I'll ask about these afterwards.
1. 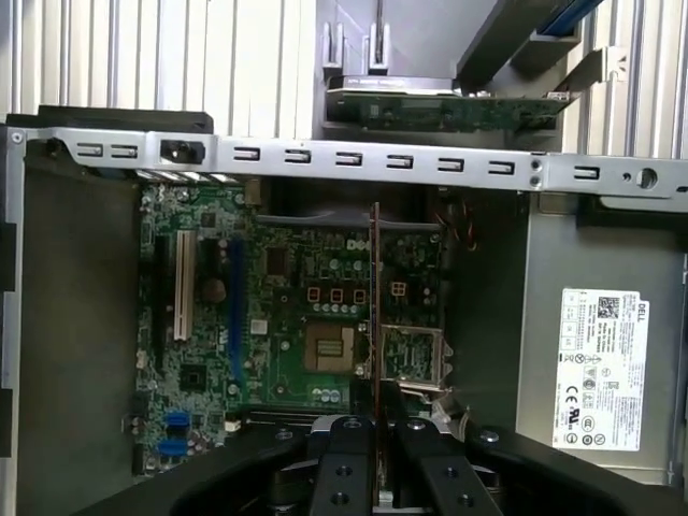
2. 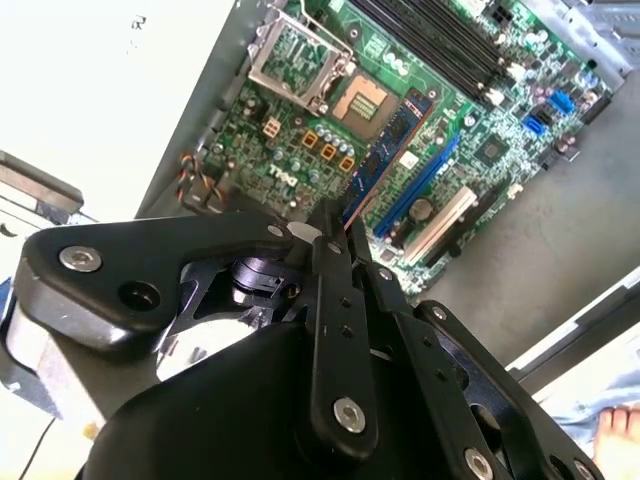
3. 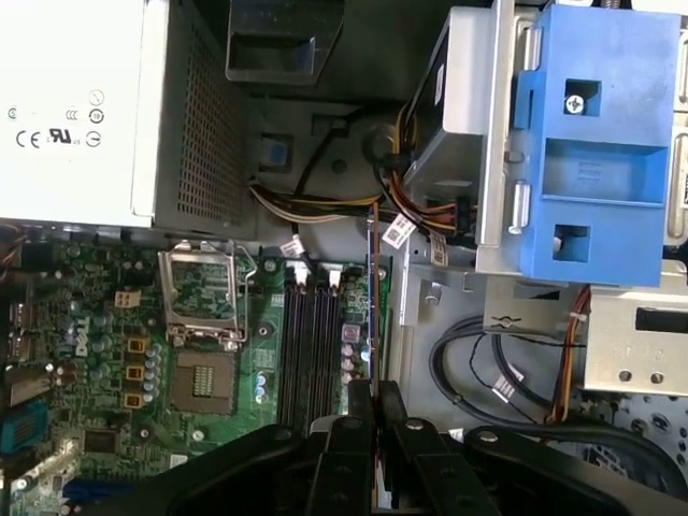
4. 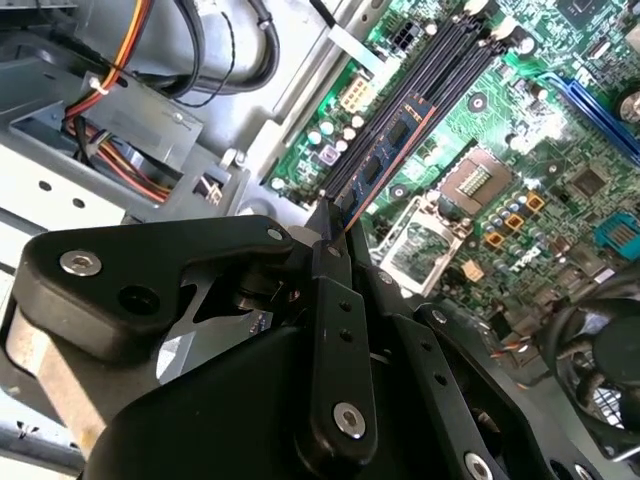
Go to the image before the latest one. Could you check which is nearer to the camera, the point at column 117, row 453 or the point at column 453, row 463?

the point at column 453, row 463

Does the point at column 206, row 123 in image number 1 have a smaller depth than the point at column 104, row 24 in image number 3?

no

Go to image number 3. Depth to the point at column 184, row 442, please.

~284 mm

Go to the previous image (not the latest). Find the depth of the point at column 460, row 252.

~270 mm

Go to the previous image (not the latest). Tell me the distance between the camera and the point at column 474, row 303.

~294 mm

